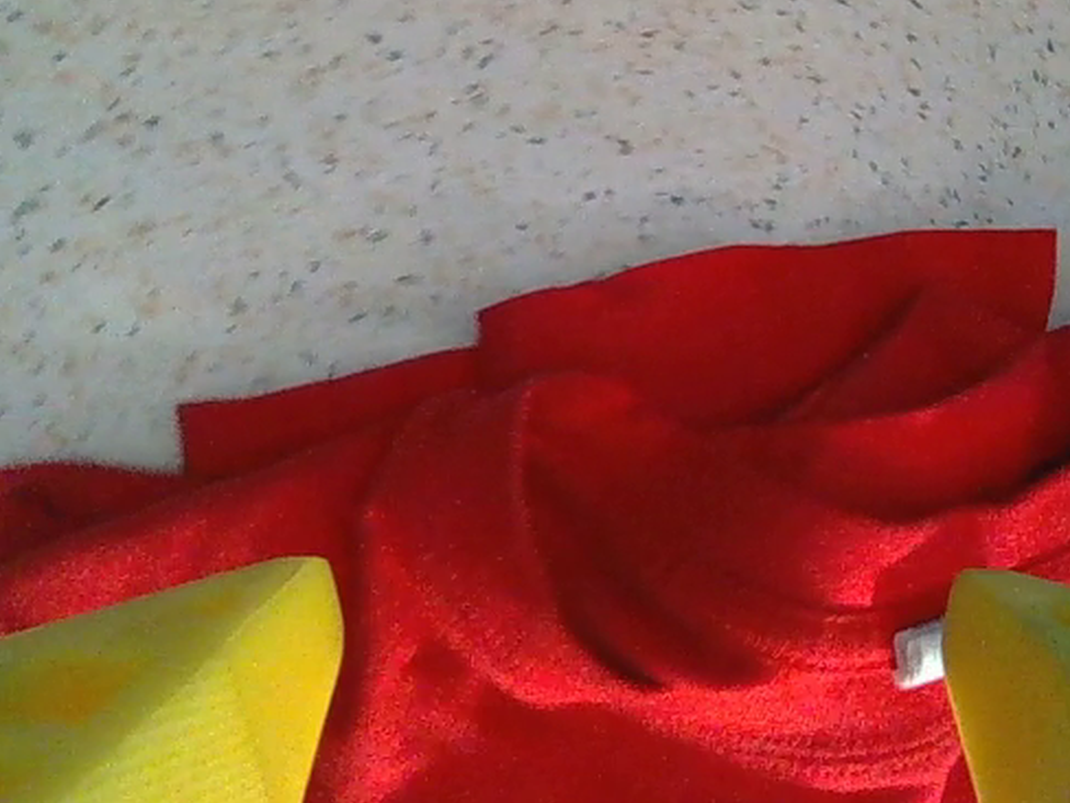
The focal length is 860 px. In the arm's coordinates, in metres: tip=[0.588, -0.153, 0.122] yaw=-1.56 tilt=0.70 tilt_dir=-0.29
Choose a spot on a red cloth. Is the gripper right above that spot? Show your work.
Red cloth: pixel (634, 534)
Where the gripper would land: (558, 552)
Error right in the image ≈ 0.013 m
Error up in the image ≈ 0.004 m
Image right, in the arm's axes = (cos(yaw), sin(yaw)) = (cos(-1.56), sin(-1.56)) = (0.011, -1.000)
Image up, in the arm's axes = (-sin(yaw), cos(yaw)) = (1.000, 0.011)
Move = error right × image right + error up × image up = 0.013 × (0.011, -1.000) + 0.004 × (1.000, 0.011) = (0.004, -0.013) m
Goal = tip + move = (0.588, -0.153) + (0.004, -0.013) = (0.592, -0.166) m
Length of the move = √(0.004² + (-0.013)²) = 0.014 m
Lined up (within 0.02 m)? 0.014 < 0.02, so yes
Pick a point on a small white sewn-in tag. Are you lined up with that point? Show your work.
Small white sewn-in tag: pixel (917, 643)
Where the gripper would land: (558, 552)
Error right in the image ≈ 0.059 m
Error up in the image ≈ -0.015 m
Image right, in the arm's axes = (cos(yaw), sin(yaw)) = (cos(-1.56), sin(-1.56)) = (0.011, -1.000)
Image up, in the arm's axes = (-sin(yaw), cos(yaw)) = (1.000, 0.011)
Move = error right × image right + error up × image up = 0.059 × (0.011, -1.000) + (-0.015) × (1.000, 0.011) = (-0.014, -0.059) m
Goal = tip + move = (0.588, -0.153) + (-0.014, -0.059) = (0.574, -0.212) m
Length of the move = √((-0.014)² + (-0.059)²) = 0.061 m
Lined up (within 0.02 m)? 0.061 ≥ 0.02, so no
